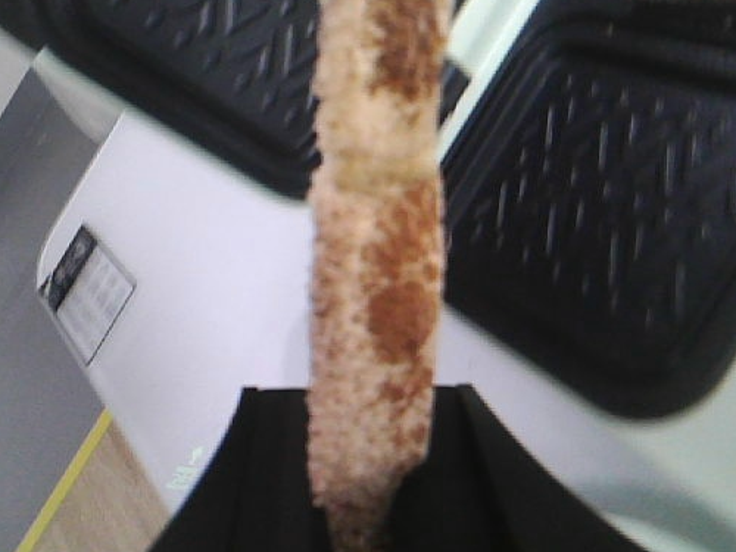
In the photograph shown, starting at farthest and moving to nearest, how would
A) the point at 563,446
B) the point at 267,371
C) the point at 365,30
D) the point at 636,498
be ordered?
the point at 267,371 → the point at 563,446 → the point at 636,498 → the point at 365,30

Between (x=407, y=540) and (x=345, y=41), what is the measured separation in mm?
57

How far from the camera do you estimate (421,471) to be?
9.5 centimetres

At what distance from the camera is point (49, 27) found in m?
0.23

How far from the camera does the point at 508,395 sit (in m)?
0.32

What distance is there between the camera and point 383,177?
0.258 feet

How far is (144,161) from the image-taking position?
59.5cm

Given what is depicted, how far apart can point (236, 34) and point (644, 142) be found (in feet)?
0.50

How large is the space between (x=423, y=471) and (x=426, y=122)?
0.04 metres

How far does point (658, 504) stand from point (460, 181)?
0.14 m

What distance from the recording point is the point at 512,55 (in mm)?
309

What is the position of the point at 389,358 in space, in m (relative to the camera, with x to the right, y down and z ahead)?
(0.002, 0.010, 0.086)

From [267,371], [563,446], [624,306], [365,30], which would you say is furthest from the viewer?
[267,371]

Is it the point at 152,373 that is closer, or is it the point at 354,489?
the point at 354,489

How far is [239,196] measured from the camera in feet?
1.63

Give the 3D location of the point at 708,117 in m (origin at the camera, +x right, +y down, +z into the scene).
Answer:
(0.116, -0.054, 0.252)

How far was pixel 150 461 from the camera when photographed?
1.512 feet

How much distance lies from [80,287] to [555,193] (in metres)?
0.44

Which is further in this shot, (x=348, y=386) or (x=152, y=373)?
(x=152, y=373)

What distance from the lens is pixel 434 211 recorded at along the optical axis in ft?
0.28

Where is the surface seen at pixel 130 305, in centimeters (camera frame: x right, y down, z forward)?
(-17.7, 2.2, 53.5)

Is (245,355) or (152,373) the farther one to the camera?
(152,373)

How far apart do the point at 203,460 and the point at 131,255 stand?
0.20 metres
